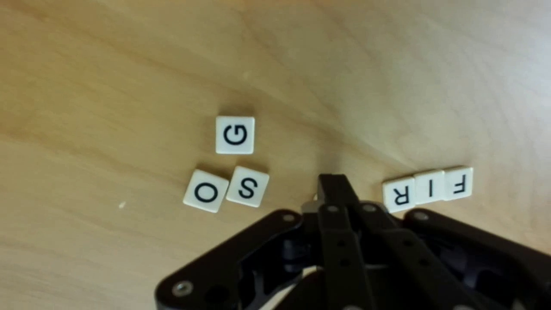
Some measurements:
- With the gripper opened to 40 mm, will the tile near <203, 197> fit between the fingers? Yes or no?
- yes
